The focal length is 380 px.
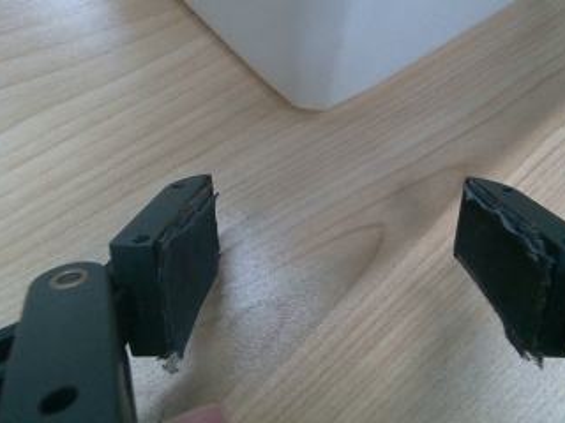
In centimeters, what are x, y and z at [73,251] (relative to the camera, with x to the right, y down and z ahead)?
(-6.1, 1.2, 11.6)

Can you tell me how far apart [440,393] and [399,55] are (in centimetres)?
11.1

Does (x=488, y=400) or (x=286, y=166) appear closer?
(x=488, y=400)

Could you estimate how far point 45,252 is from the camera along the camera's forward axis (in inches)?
4.57

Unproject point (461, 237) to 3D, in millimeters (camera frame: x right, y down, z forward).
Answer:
(47, 7, 96)

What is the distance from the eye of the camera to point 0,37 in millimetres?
148

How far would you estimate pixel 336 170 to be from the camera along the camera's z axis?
0.429 feet

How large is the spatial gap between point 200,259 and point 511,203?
2.79 inches

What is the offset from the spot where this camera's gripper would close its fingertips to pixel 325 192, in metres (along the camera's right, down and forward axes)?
(0.001, -0.002, 0.020)

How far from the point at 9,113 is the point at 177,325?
0.347 ft

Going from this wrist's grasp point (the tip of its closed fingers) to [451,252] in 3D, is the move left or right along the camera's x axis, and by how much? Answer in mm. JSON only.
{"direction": "right", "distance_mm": 41}

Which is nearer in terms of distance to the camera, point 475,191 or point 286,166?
point 475,191

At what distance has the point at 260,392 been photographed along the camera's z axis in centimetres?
10.2

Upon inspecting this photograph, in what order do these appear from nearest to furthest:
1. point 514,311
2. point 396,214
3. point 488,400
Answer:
point 514,311, point 488,400, point 396,214

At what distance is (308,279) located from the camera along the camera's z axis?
11.5 cm

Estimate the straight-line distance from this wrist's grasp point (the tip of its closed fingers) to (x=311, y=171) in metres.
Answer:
0.025

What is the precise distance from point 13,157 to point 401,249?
12.7cm

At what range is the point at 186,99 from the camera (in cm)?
14.0

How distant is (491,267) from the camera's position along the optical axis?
0.085 m

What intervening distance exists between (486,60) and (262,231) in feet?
0.398

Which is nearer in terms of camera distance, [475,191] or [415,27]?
[475,191]

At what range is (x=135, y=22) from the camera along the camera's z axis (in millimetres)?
155

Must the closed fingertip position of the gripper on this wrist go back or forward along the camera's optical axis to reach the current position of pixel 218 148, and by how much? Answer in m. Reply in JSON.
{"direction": "forward", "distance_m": 0.025}

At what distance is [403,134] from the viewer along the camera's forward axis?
138 mm

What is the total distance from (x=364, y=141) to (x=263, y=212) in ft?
0.148

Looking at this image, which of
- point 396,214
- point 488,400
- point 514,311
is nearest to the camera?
point 514,311

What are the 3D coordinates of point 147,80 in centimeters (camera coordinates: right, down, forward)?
(-4.9, -4.8, 14.3)
